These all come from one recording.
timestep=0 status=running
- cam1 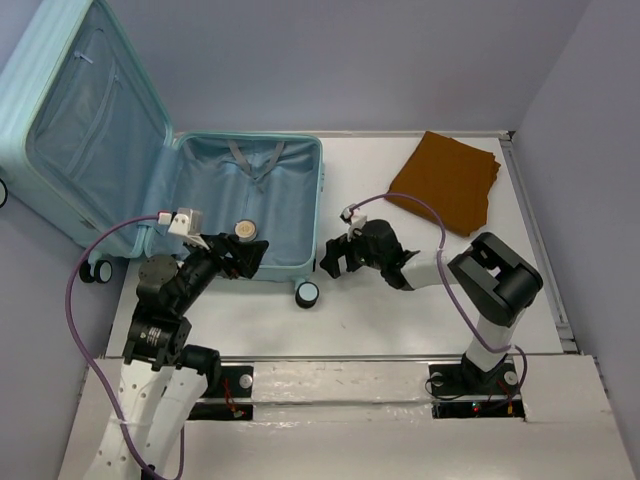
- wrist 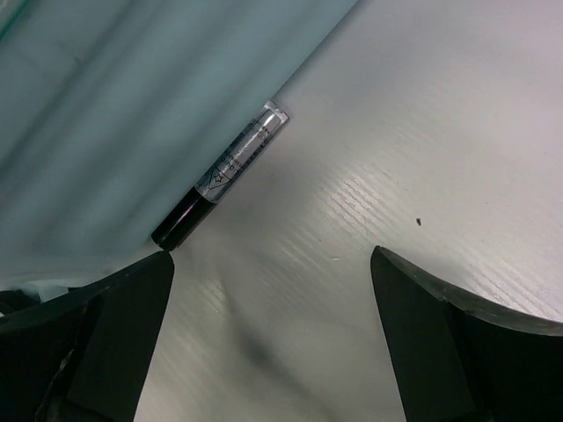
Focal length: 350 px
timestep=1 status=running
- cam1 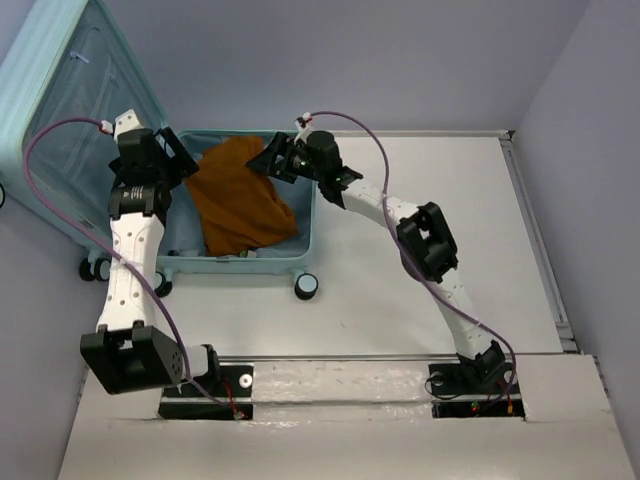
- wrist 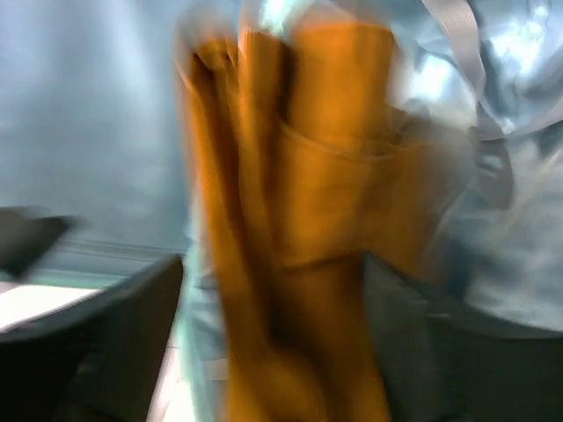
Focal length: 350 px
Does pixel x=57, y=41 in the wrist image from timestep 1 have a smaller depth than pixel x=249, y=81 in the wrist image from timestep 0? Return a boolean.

false

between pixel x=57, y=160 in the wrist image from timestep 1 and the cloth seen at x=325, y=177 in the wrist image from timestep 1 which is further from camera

pixel x=57, y=160 in the wrist image from timestep 1

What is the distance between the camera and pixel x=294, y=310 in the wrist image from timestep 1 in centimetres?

13.9

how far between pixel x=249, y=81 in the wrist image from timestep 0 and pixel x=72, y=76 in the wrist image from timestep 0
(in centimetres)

7.2

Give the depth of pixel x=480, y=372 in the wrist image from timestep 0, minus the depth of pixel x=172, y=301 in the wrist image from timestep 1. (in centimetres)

-6.0

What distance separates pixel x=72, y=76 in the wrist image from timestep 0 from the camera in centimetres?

9.1

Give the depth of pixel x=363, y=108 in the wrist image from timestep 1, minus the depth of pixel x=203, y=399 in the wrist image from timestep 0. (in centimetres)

-4.5

